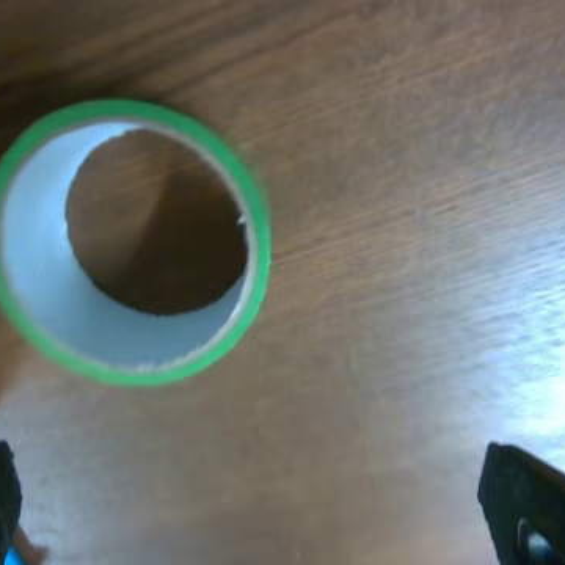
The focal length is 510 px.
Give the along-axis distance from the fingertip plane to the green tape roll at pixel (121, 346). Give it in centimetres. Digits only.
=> 8.6
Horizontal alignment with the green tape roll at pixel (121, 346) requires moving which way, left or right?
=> left
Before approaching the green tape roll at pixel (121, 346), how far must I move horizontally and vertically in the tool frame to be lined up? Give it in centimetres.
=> left: 4.8 / down: 2.7
